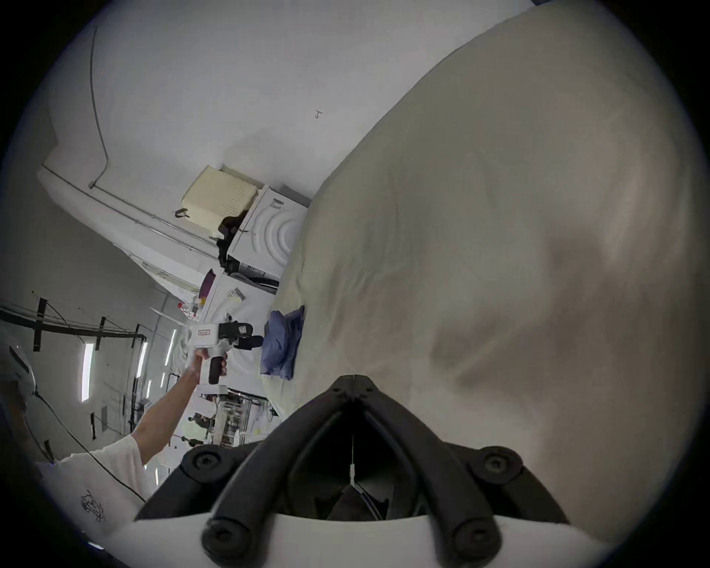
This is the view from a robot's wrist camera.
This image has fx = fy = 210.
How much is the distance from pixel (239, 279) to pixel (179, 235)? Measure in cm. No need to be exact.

About 134 centimetres, straight-line.

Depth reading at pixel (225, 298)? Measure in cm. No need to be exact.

Depth: 96 centimetres.

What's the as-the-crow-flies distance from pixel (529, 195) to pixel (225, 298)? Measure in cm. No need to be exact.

Approximately 118 centimetres.

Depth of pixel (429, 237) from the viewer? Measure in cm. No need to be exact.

Looks like 21 centimetres.

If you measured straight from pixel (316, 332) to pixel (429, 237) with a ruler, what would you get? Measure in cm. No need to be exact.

Roughly 27 centimetres.

